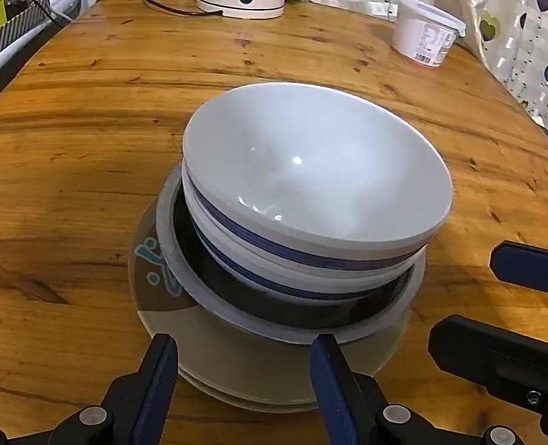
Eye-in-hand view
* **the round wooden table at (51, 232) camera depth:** 0.209 m
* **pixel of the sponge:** not in this picture
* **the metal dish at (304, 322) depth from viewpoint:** 0.135 m
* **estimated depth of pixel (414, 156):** 0.164 m
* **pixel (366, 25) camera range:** 0.599 m
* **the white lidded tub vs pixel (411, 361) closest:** pixel (411, 361)
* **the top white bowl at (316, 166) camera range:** 0.185 m
